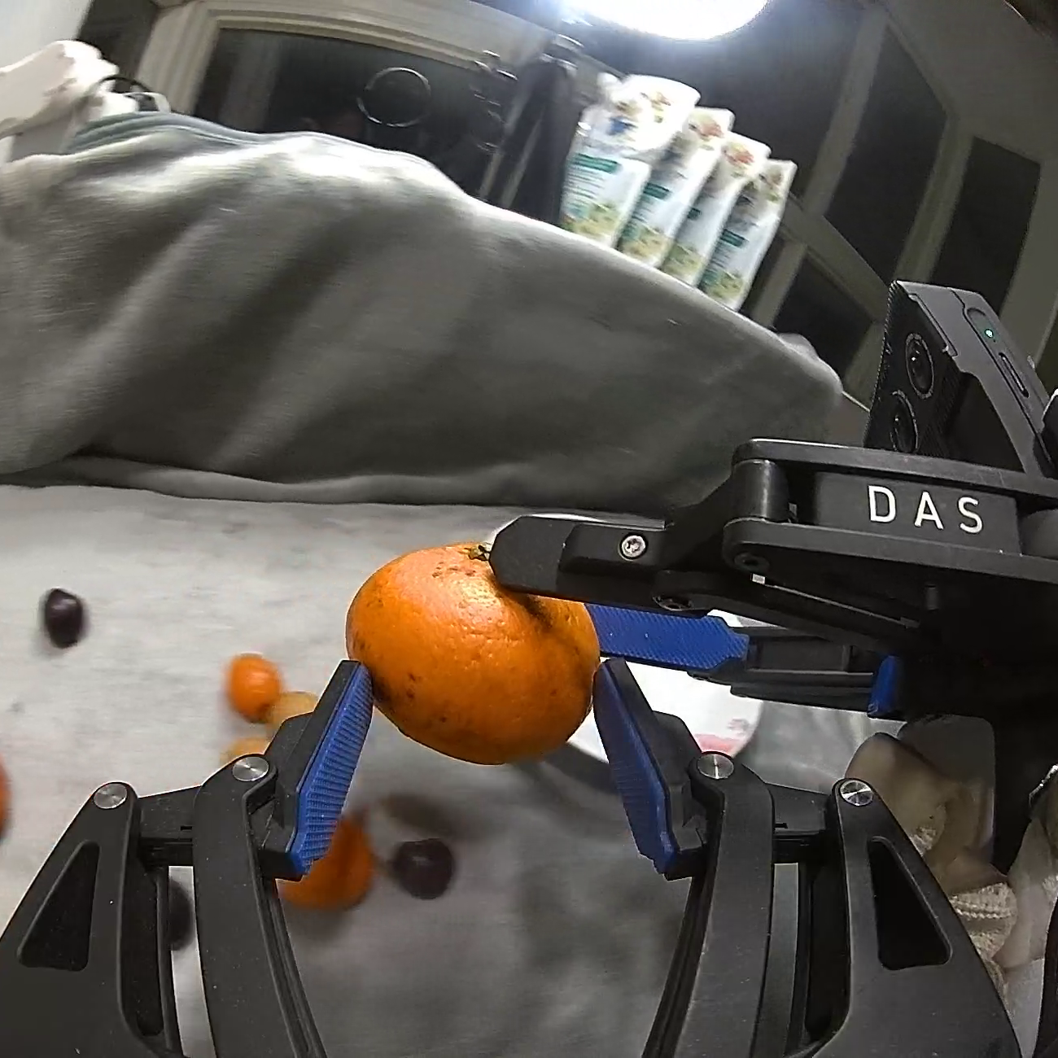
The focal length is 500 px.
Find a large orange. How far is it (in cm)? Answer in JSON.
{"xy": [482, 670], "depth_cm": 11.1}
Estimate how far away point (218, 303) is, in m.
0.206
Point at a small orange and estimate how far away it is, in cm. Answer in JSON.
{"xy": [251, 677], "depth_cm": 17.8}
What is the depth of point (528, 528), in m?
0.119
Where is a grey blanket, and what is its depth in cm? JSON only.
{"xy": [300, 313], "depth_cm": 23.8}
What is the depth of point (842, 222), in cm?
103.2
